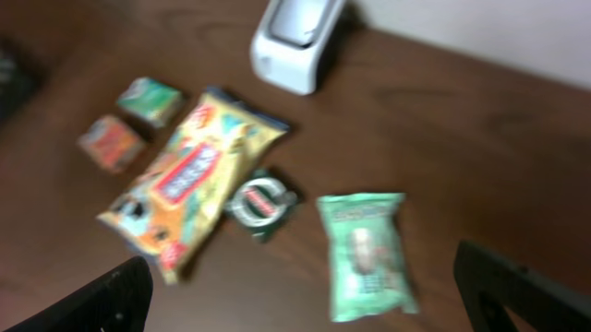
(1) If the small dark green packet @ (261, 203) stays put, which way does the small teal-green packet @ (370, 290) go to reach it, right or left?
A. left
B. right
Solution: A
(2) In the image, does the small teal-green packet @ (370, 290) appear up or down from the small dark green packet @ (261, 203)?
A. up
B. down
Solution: B
